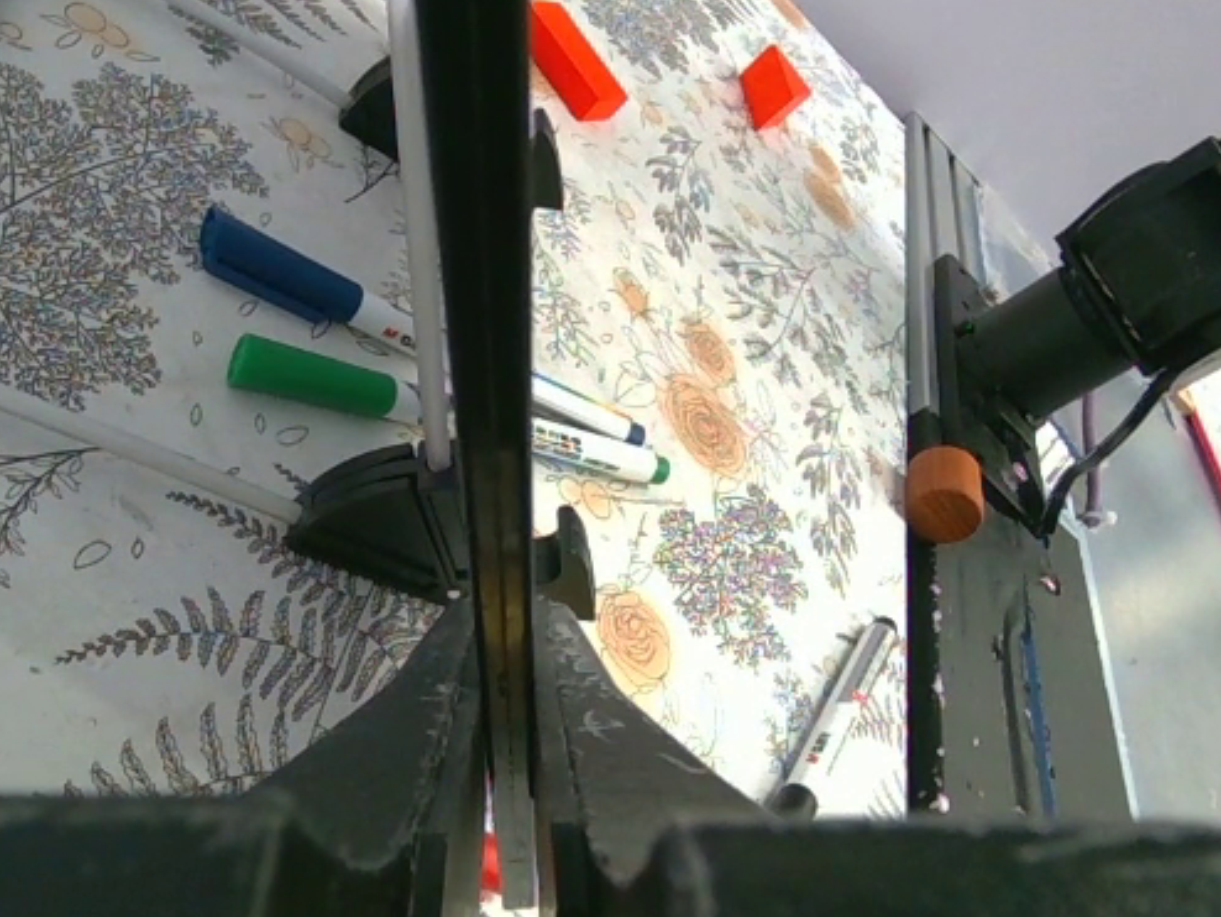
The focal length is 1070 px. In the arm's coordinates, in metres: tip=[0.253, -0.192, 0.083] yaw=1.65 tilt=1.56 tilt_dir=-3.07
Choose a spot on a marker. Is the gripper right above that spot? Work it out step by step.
Marker: pixel (572, 446)
Spot straight below the gripper: (262, 801)
Gap right in the image ≈ 0.070 m
Gap up in the image ≈ 0.119 m
Image right, in the arm's axes = (cos(yaw), sin(yaw)) = (cos(1.65), sin(1.65)) = (-0.079, 0.997)
Image up, in the arm's axes = (-sin(yaw), cos(yaw)) = (-0.997, -0.079)
Move = gap right × image right + gap up × image up = 0.070 × (-0.079, 0.997) + 0.119 × (-0.997, -0.079) = (-0.124, 0.060) m
Goal = tip + move = (0.253, -0.192) + (-0.124, 0.060) = (0.129, -0.132) m
Distance to move = √((-0.124)² + 0.060²) = 0.138 m
Lined up (within 0.02 m)? 0.138 ≥ 0.02, so no
